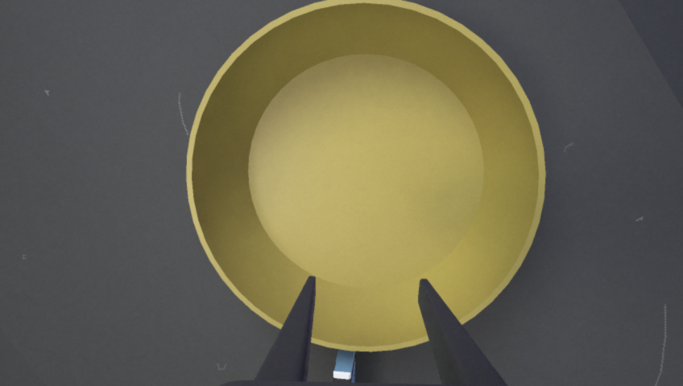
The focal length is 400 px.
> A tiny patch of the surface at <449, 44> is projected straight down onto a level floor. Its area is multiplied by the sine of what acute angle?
Roughly 21°.
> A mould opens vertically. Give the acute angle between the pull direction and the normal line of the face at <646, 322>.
Roughly 0°.
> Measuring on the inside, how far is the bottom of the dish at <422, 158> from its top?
Roughly 3 centimetres.
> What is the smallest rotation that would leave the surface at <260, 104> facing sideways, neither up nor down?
Roughly 32°.
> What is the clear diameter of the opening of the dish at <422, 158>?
Roughly 14 centimetres.
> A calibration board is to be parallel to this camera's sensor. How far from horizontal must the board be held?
Roughly 12°.
